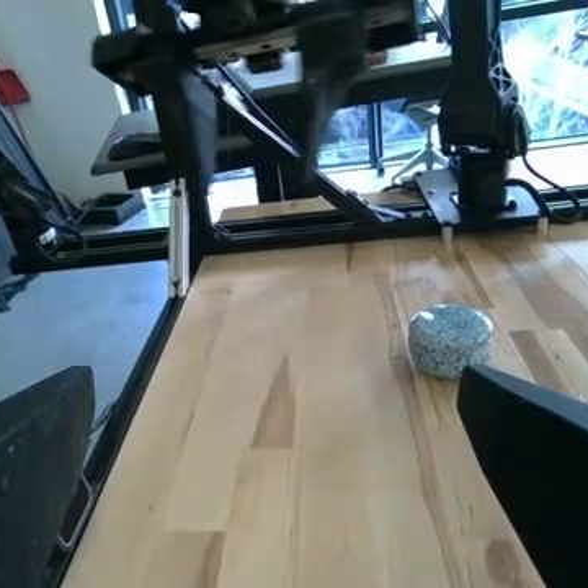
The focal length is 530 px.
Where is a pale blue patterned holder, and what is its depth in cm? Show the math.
Position in the image: (449, 327)
Edges: (409, 341), (490, 341)
Span in pixels = 490 - 409 = 81 px
Actual span: about 5.9 cm
Distance = focal length * actual span / span in pixels = 530 * 5.9 / 81 = 38.6 cm
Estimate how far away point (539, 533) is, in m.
0.084
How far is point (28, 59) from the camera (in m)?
3.475
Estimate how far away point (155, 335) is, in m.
0.551
